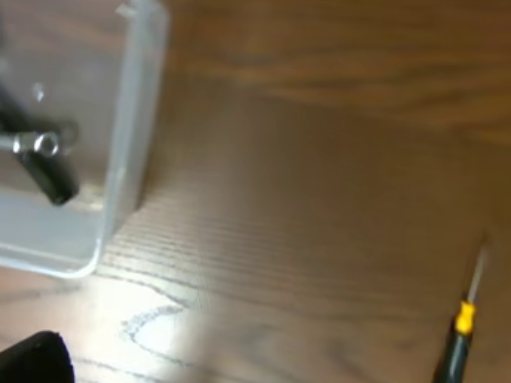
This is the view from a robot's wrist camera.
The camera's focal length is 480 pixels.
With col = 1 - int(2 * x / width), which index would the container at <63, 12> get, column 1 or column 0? column 1
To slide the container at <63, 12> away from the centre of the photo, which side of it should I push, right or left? right
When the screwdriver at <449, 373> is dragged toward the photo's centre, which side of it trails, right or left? right
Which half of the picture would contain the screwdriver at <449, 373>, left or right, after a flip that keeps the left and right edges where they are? right
